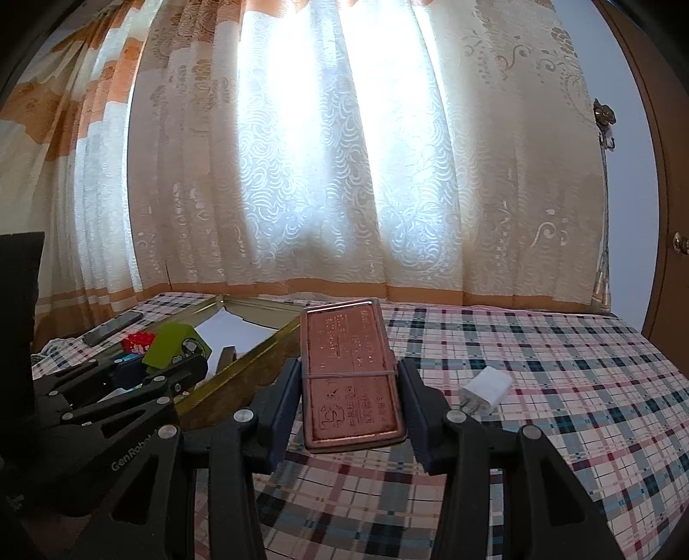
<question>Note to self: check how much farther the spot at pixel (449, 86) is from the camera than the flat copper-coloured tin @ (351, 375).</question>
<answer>by 21.6 centimetres</answer>
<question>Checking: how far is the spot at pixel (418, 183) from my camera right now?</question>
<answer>Approximately 39.8 centimetres.</answer>
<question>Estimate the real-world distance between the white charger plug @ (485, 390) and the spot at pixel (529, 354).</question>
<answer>About 14.2 centimetres apart.</answer>
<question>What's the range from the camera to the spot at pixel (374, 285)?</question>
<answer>That's 50.2 centimetres.</answer>
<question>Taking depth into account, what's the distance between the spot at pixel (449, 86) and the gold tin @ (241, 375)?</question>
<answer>It's about 52.9 centimetres.</answer>
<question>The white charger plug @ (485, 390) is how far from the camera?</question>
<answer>It's about 21.6 centimetres away.</answer>
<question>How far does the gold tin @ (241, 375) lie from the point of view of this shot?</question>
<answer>Its depth is about 22.8 centimetres.</answer>
